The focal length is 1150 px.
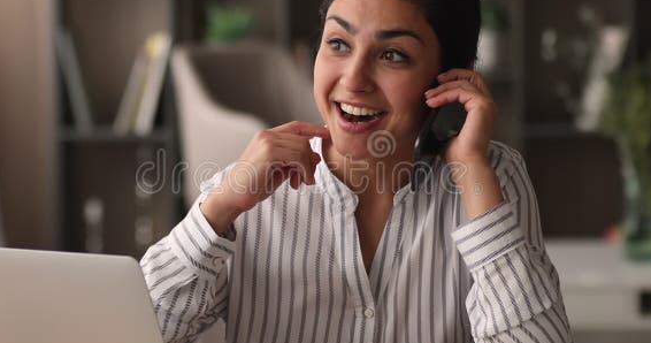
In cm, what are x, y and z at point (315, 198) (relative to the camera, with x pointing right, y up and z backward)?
(-1, -3, -149)

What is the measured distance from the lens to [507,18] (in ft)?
14.9

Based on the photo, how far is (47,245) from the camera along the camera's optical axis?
4.60 meters

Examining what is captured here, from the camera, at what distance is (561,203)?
4.76 m

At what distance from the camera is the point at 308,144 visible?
1383 mm

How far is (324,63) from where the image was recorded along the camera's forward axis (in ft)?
4.72

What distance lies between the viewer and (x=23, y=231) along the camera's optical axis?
15.3 feet

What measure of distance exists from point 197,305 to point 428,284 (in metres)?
0.29

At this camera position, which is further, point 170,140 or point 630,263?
point 170,140

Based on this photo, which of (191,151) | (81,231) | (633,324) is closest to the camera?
(633,324)

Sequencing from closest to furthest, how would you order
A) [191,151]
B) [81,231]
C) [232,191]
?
1. [232,191]
2. [191,151]
3. [81,231]

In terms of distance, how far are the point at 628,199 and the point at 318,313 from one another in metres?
2.08

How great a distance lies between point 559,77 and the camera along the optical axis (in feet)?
15.5

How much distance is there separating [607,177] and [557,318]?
11.4 ft

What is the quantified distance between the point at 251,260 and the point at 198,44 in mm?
3285

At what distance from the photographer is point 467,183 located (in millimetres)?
1388

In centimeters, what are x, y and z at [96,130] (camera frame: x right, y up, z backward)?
(-90, 16, -450)

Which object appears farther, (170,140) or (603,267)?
(170,140)

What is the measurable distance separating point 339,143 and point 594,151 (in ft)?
11.3

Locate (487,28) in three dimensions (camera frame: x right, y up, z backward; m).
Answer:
(0.63, 0.56, -4.49)

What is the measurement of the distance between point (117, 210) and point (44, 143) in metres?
0.41

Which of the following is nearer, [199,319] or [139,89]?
[199,319]

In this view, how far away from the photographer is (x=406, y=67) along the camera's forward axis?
55.9 inches
